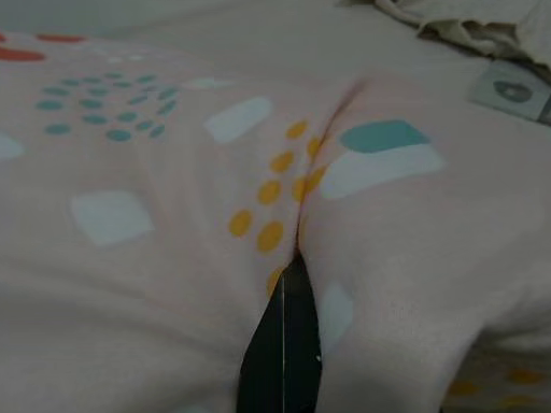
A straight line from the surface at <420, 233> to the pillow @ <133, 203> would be three inches long.
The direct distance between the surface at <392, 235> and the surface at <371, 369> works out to one inch.
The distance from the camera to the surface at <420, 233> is three inches.
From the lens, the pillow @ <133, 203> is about five inches away.
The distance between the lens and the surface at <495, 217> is three inches.
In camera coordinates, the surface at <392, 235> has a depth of three inches.
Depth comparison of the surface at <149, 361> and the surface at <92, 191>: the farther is the surface at <92, 191>.
